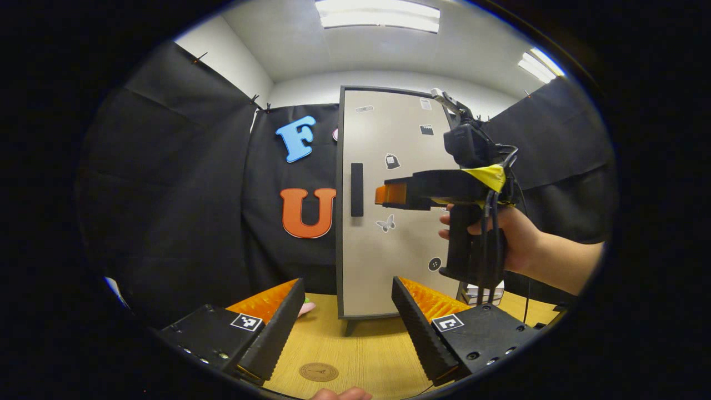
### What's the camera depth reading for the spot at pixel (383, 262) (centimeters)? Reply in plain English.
Around 42.2 centimeters.

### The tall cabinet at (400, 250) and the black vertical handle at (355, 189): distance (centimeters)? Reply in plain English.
approx 20.9 centimeters

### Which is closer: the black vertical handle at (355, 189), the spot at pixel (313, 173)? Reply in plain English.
The black vertical handle at (355, 189) is nearer the lens.

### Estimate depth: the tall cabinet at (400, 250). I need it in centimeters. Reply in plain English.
It's 42.8 centimeters away.

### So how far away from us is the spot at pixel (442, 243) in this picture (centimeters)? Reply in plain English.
43.3 centimeters or so.

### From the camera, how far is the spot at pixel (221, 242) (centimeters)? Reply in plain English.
The depth is 67.5 centimeters.

